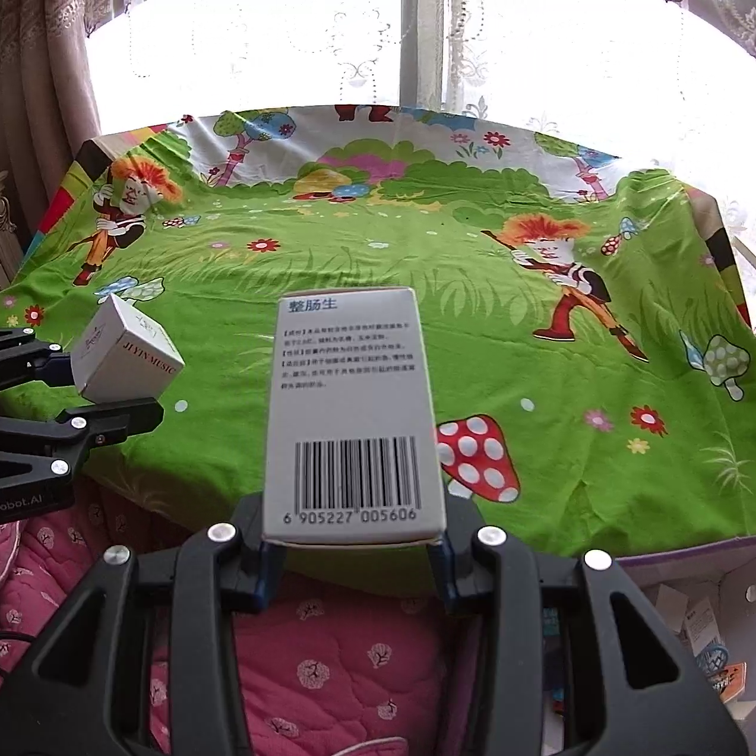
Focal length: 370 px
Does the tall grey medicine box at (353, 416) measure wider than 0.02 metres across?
Yes.
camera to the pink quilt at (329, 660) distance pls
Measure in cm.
16.0 centimetres.
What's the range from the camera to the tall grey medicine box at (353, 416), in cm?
8.2 centimetres.
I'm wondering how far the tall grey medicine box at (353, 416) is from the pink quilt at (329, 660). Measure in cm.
17.5 centimetres.
